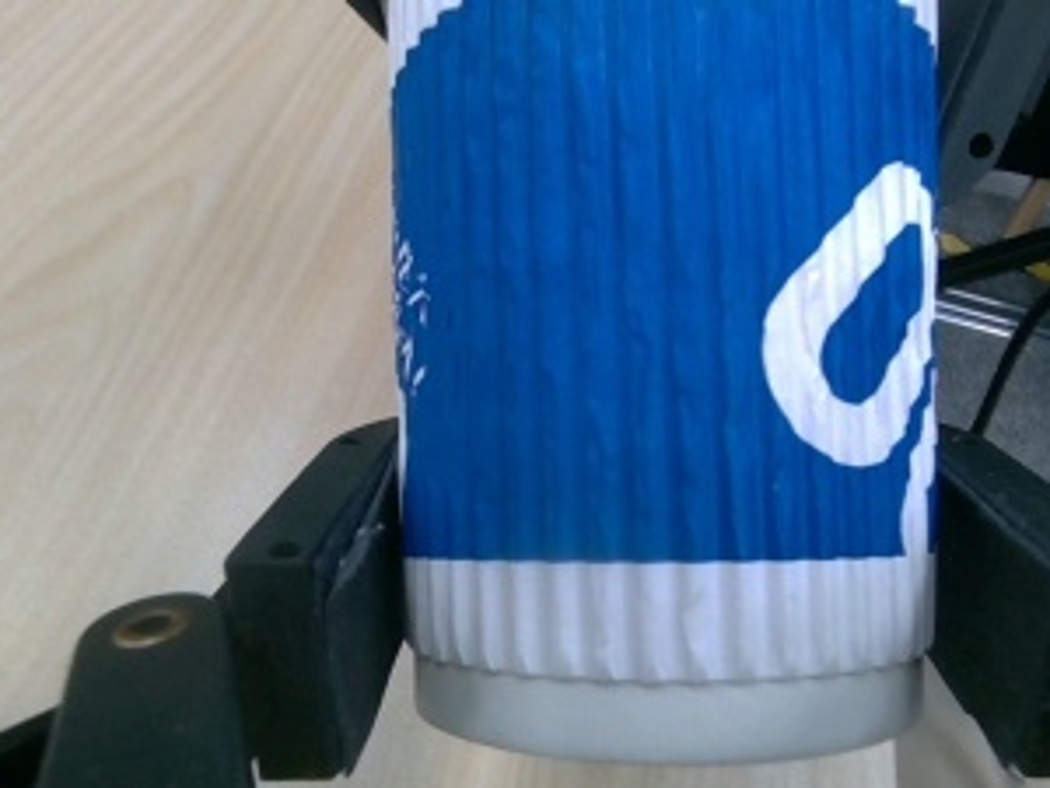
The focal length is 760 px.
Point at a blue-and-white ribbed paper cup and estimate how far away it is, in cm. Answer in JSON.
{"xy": [663, 166], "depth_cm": 6.1}
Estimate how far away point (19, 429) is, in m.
0.191
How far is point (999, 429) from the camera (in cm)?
113.0
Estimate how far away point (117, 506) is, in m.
0.185
